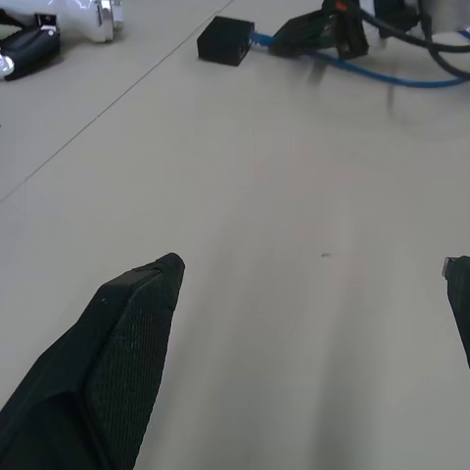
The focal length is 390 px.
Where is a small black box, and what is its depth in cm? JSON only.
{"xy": [223, 43], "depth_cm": 37.3}
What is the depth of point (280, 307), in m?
0.22
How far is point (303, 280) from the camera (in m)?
0.23
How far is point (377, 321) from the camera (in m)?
0.21
